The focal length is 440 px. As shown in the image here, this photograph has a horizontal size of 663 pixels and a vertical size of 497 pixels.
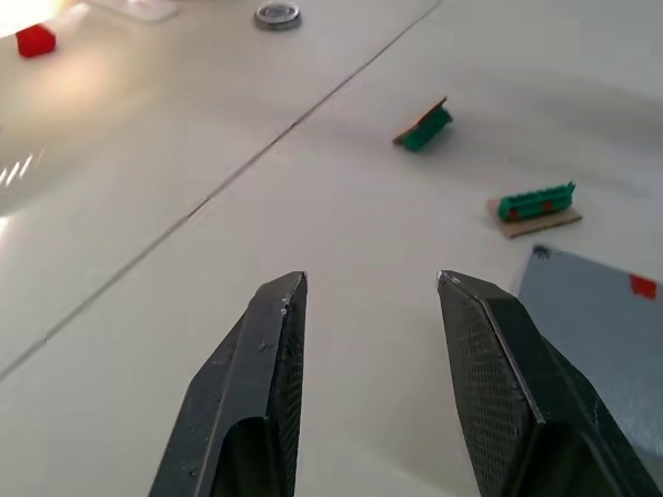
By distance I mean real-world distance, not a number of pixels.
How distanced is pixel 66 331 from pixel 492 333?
233mm

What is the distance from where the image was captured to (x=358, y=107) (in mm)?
349

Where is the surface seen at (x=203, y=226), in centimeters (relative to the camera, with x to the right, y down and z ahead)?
(-8.0, -1.4, 27.3)

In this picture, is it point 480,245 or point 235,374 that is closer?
point 235,374

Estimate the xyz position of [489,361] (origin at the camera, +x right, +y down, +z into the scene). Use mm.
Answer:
(25, 18, 69)

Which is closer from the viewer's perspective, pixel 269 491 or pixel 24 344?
pixel 269 491

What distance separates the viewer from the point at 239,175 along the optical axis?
0.302 m

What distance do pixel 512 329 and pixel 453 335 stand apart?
22mm

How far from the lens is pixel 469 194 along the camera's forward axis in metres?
0.285

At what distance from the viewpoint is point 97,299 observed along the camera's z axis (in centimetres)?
24.1

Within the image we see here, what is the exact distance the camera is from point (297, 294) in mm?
85

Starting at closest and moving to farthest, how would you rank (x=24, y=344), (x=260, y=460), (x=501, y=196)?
(x=260, y=460), (x=24, y=344), (x=501, y=196)

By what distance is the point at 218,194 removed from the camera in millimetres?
291

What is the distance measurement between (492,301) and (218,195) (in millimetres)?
243

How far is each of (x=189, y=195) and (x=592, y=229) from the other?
256 millimetres

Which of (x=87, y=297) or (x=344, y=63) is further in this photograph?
(x=344, y=63)

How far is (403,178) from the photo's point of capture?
295mm

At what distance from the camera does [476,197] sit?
11.17 inches

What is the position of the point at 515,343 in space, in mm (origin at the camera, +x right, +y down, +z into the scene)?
(28, 14, 66)

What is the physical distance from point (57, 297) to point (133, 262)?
4.4 cm

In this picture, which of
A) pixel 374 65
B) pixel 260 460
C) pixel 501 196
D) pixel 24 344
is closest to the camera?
pixel 260 460

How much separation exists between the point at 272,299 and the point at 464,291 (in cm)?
3.6

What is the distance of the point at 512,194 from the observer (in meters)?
0.285
